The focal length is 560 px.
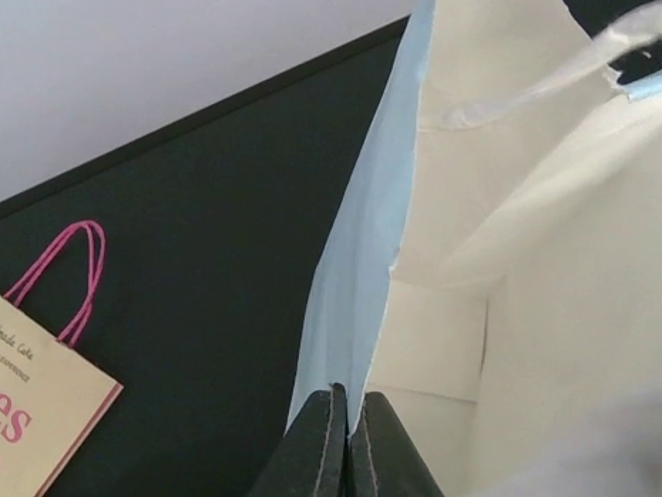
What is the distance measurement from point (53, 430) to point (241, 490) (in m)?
0.149

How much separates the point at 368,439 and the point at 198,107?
529 millimetres

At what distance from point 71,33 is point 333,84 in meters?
0.225

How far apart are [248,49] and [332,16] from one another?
87 millimetres

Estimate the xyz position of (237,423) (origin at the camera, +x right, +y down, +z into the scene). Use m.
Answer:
(-0.064, 0.120, 0.389)

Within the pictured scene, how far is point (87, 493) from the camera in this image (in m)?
0.389

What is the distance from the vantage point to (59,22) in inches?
17.14

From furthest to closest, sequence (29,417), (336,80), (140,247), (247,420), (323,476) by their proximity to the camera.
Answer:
(336,80), (140,247), (29,417), (247,420), (323,476)

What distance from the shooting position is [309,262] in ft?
1.428

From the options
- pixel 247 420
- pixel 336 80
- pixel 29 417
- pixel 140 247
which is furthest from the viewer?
pixel 336 80

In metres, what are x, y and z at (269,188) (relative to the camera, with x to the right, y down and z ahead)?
(-0.052, -0.051, 0.477)

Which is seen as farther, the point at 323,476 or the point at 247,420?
the point at 247,420

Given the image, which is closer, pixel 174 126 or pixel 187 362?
pixel 187 362

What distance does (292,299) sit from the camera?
42.2 cm

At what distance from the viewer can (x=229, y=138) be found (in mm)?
513

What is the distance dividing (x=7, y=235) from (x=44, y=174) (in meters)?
0.071

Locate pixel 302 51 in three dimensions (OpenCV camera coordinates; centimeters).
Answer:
(-2.8, -19.5, 54.8)

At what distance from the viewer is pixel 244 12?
1.605 feet

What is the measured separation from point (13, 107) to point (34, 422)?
264 mm

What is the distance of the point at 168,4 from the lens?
1.501 ft

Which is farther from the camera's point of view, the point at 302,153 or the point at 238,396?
the point at 302,153

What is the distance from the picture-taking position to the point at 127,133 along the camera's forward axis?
54.8 cm

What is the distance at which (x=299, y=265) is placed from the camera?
435mm
